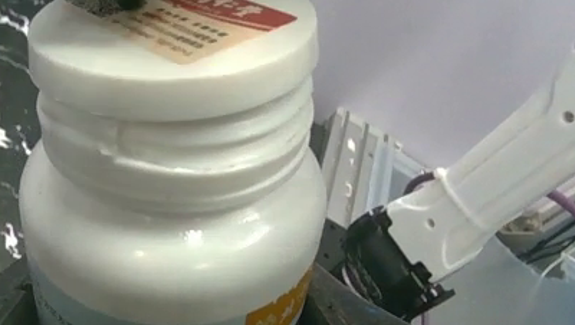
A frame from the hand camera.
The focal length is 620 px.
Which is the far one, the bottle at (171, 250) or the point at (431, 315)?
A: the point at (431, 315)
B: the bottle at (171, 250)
A
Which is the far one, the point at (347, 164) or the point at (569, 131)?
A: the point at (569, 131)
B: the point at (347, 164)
B
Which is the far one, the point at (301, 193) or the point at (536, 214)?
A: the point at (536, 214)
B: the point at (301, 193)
A
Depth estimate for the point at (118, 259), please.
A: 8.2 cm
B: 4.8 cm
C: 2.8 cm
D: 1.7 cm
A
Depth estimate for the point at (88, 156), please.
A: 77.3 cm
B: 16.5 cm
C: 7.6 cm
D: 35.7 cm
C
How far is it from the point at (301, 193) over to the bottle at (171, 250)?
2.1 cm
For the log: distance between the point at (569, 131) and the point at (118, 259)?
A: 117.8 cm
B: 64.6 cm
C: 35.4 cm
C
